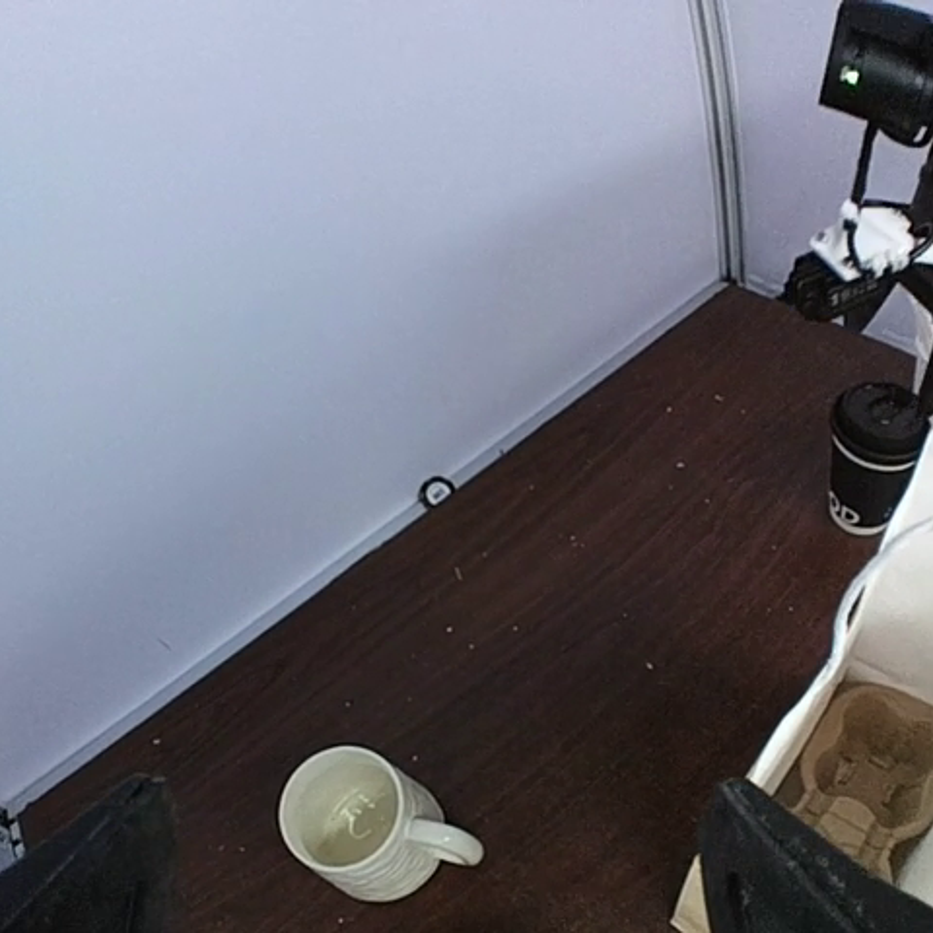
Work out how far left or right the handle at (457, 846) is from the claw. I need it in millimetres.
The TCP must translate sideways to align with the handle at (457, 846), by 12 mm right.

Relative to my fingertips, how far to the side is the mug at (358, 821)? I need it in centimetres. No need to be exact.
The lateral move that lines the hand up with the mug at (358, 821) is 6 cm left.

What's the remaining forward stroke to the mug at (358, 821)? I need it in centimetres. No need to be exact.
The forward offset of the mug at (358, 821) from the gripper's fingertips along the tool axis is 24 cm.

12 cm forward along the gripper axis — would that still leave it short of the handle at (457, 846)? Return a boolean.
True

